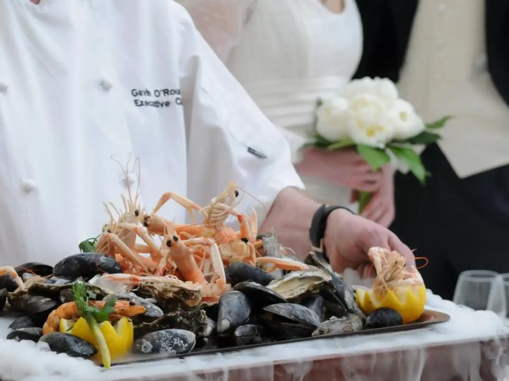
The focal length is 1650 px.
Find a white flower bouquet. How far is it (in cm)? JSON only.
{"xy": [374, 127], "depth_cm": 280.5}
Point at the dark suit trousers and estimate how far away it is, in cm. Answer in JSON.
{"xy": [490, 225], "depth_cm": 335.9}
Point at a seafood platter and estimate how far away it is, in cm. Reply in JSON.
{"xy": [186, 289], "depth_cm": 173.5}
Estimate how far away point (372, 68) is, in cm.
333.6
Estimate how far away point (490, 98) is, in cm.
324.1
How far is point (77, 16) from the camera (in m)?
2.181
